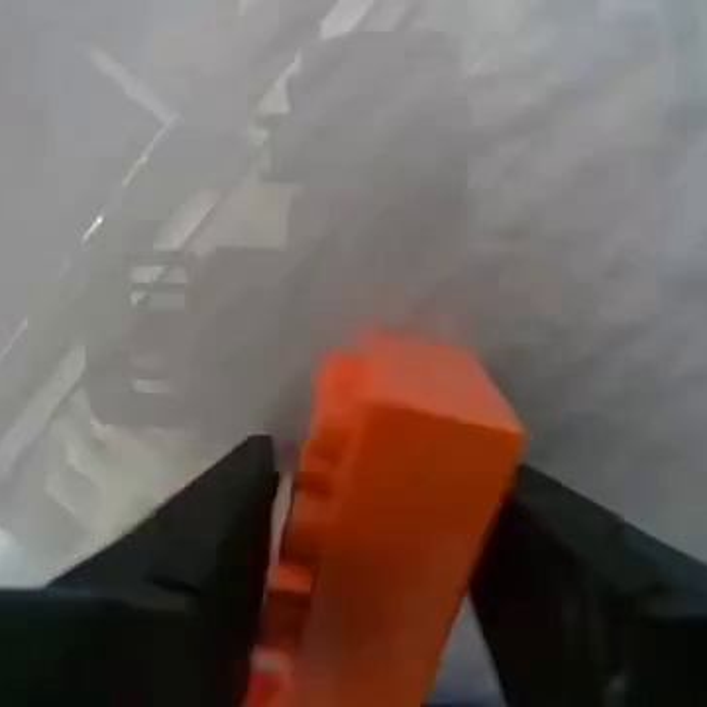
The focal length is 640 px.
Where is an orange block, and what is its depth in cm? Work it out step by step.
Position in the image: (411, 452)
Edges: (292, 511), (476, 557)
Size in the image = sqrt((476 - 292)**2 + (557 - 511)**2) = 190 px
Actual size ~ 2.3 cm
Distance from the camera = focal length * actual size / size in the image = 640 * 2.3 / 190 = 7.7 cm
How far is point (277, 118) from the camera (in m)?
0.095
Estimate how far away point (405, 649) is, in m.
0.083
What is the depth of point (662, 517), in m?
0.107
